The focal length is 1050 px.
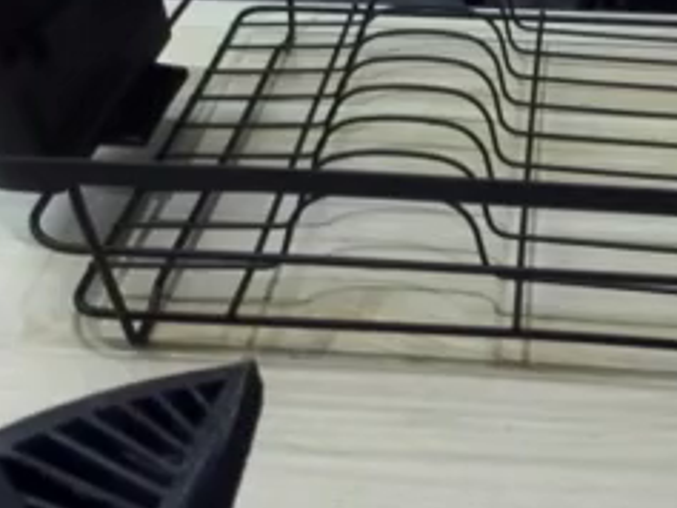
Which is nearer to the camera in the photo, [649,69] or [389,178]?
[389,178]

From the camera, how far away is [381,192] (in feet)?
1.112

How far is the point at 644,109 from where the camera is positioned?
0.531 m

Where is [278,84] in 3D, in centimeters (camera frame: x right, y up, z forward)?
(-3.1, 9.3, 58.5)

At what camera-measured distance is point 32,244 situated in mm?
485

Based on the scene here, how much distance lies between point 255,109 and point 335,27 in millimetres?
102

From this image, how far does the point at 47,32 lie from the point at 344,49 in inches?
8.21

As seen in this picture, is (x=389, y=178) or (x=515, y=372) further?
(x=515, y=372)

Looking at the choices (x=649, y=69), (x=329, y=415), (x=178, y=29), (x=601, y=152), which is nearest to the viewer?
(x=329, y=415)

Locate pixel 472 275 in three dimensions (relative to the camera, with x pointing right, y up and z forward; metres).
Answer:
(0.055, -0.009, 0.422)

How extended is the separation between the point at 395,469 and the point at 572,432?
2.56 inches

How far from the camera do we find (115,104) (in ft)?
1.620

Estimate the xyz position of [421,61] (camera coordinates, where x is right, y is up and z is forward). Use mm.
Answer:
(47, 108, 587)

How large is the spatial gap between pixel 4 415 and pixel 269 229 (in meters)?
0.132

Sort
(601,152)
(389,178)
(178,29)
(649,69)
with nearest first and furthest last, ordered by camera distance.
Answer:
(389,178)
(601,152)
(649,69)
(178,29)

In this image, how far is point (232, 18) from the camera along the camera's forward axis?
2.143 ft

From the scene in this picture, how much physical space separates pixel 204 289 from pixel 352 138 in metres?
0.128

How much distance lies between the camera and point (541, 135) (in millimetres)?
517

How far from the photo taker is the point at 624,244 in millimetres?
446

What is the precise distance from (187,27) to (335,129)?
0.158 m

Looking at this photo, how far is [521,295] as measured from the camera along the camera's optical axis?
418mm

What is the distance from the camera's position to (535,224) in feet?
1.520
